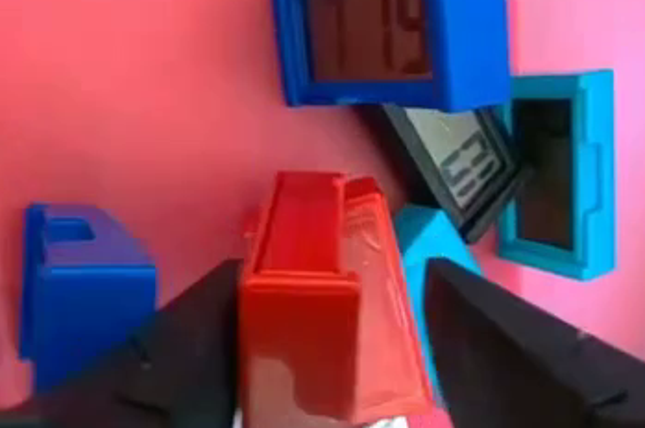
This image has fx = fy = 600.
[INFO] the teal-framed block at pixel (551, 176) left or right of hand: Right.
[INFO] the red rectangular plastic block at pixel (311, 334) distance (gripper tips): 2.5 cm.
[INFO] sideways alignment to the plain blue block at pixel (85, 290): 3.7 cm to the left.
